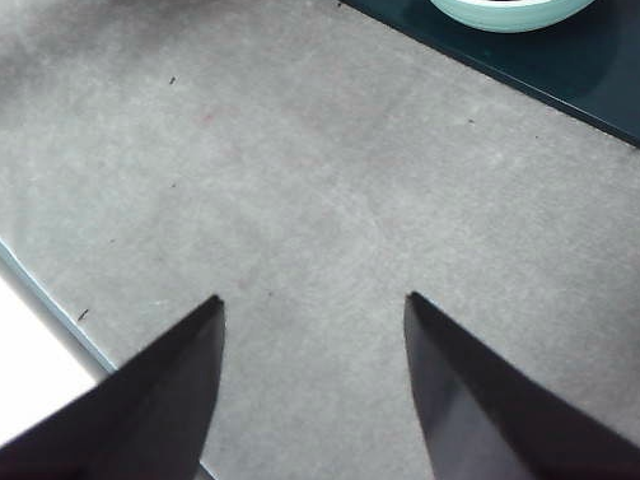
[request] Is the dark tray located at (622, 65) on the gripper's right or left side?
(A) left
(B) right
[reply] B
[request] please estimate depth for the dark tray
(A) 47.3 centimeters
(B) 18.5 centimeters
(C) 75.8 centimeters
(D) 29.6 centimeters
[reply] D
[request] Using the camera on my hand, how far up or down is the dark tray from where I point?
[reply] Up by 1.8 centimeters.
